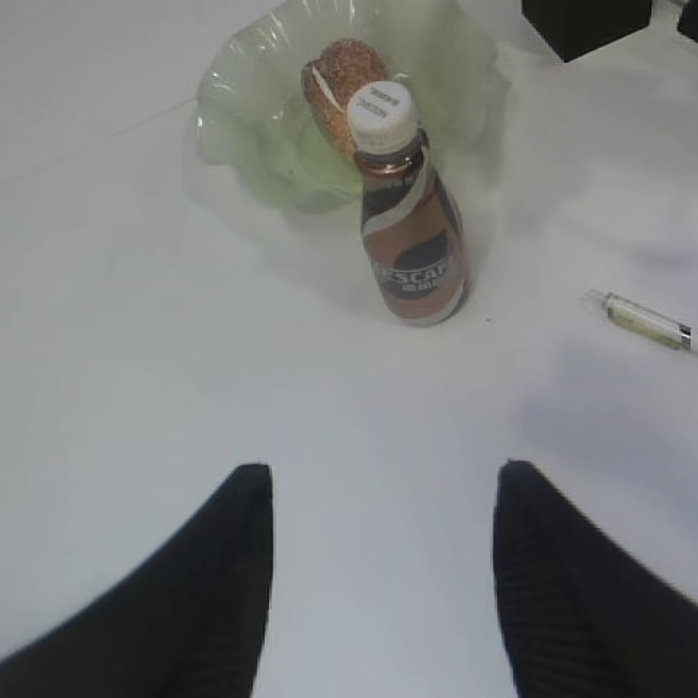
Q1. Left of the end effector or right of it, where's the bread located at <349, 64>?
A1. Left!

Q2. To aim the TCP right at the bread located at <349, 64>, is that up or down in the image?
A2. In the picture, up.

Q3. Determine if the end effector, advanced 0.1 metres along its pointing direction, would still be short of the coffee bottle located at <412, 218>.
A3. yes

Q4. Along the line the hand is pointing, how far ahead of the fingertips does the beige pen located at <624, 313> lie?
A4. Approximately 0.297 metres.

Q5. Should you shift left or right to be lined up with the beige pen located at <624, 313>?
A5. Right, no doubt.

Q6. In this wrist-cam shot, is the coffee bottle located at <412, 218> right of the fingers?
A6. yes

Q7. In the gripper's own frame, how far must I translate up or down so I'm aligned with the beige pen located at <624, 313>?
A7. Move 0.072 metres down.

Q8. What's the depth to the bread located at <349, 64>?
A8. 0.493 metres.

